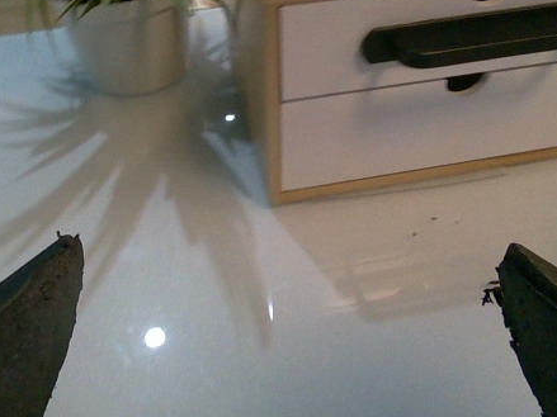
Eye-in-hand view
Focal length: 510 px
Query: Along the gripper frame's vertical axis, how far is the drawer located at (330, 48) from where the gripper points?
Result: 2.1 inches down.
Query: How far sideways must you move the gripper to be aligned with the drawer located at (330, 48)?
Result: 2.3 inches right.
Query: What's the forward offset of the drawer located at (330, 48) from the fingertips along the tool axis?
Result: Around 11.4 inches.
